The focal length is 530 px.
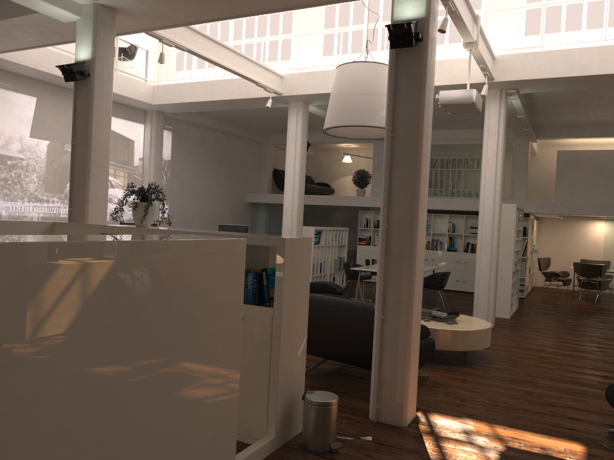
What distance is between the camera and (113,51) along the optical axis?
783cm

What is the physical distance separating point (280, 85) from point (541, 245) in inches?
504

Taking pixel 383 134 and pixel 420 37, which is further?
pixel 383 134

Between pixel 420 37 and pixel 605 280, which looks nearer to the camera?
pixel 420 37

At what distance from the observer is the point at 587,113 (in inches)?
563

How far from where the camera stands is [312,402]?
4786 millimetres

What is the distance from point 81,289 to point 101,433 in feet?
2.76

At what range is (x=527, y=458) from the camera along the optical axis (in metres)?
4.88

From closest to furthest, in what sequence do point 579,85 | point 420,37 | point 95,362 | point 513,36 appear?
1. point 95,362
2. point 420,37
3. point 579,85
4. point 513,36

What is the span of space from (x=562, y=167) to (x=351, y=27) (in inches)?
333

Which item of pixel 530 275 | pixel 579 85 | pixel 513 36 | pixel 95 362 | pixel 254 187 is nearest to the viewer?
pixel 95 362

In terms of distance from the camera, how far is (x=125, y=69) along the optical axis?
14.7 metres

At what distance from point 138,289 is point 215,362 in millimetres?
1009

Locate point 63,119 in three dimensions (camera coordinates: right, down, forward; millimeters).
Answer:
(-5957, -2710, 13027)

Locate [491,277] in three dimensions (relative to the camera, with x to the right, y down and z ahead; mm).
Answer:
(3870, 997, 11124)

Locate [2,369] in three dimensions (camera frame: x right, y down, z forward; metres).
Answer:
(-1.39, 0.64, 2.43)

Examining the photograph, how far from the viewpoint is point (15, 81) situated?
1188cm

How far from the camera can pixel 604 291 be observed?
1532 cm

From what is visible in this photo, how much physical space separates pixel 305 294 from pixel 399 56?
2.63m

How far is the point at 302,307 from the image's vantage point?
511 cm

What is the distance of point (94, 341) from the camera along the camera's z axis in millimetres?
2887

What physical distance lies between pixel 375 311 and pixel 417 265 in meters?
0.66

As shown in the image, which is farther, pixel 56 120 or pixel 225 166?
pixel 225 166
